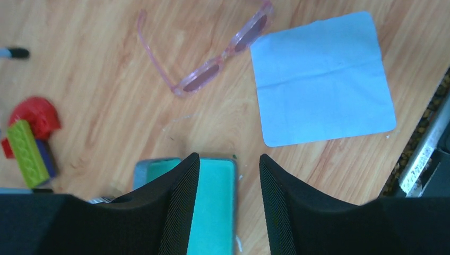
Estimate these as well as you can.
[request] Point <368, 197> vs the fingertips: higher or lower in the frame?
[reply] lower
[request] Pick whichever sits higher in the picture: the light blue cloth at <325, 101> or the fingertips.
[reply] the light blue cloth at <325, 101>
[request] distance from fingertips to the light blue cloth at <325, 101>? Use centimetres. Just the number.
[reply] 15.9
